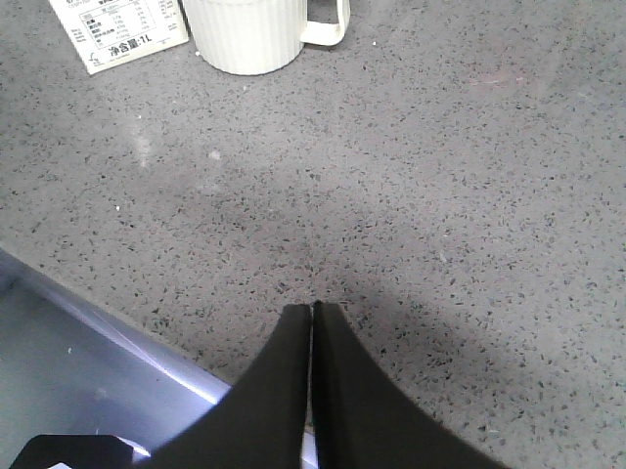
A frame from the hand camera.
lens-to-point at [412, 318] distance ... 0.229 metres
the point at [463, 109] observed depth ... 0.297 metres
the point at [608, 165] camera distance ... 0.275 metres
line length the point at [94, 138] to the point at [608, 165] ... 0.298 metres
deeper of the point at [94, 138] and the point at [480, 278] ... the point at [94, 138]
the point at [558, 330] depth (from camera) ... 0.226 metres
